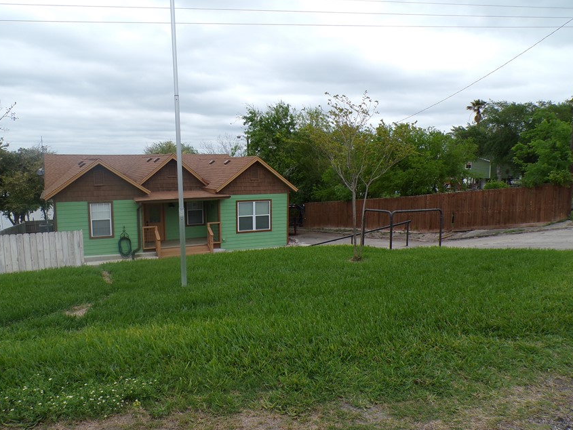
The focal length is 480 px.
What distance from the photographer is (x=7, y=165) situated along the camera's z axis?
27.7 meters

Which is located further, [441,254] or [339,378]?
[441,254]

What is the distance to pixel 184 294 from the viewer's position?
7.24m

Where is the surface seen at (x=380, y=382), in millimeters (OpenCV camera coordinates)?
(774, 1382, 3931)

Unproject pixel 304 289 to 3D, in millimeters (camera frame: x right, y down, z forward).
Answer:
(266, 1130, 7245)

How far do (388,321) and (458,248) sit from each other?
7.16 m

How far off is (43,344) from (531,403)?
457 cm

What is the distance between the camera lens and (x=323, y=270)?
896cm

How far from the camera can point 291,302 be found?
638cm

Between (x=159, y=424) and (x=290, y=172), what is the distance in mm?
30064

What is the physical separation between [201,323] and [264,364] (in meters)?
1.52

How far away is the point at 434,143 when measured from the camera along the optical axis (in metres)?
25.4

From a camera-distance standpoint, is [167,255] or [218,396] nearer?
[218,396]

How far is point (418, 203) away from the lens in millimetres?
24185

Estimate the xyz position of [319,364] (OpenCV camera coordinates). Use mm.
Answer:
(290, 1337, 4253)

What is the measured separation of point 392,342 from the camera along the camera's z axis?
4699 millimetres

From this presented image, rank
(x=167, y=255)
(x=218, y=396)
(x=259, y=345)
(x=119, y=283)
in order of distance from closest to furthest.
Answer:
1. (x=218, y=396)
2. (x=259, y=345)
3. (x=119, y=283)
4. (x=167, y=255)

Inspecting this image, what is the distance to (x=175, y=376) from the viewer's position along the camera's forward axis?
406 centimetres

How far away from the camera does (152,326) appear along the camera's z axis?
18.1 feet

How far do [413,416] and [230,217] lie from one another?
1820cm

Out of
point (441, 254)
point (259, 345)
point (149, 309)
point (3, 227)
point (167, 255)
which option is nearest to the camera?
point (259, 345)

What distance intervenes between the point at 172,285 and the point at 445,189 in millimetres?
23024
